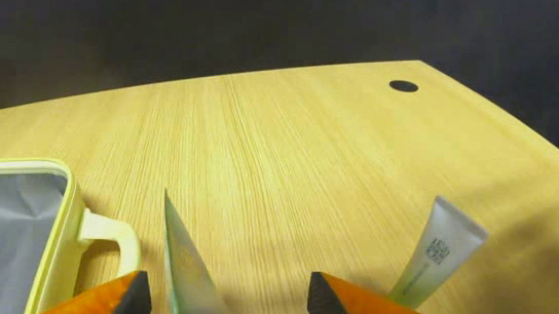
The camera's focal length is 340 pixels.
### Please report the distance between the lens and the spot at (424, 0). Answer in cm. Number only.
57.5

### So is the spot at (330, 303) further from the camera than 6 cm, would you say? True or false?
true

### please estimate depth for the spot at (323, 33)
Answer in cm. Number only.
59.8

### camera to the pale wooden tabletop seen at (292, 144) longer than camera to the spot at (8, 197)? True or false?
true

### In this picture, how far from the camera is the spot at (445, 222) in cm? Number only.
15.2

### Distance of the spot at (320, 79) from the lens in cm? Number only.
60.6

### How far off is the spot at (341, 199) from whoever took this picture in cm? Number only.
33.2

